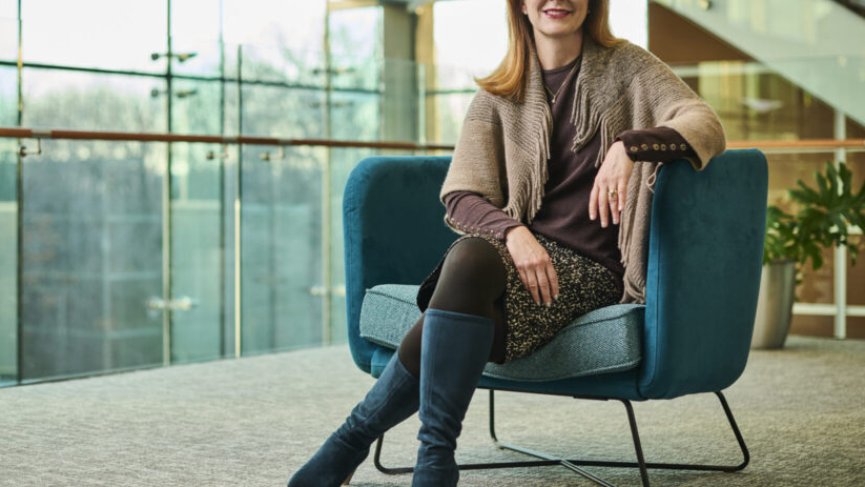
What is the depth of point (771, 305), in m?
4.902
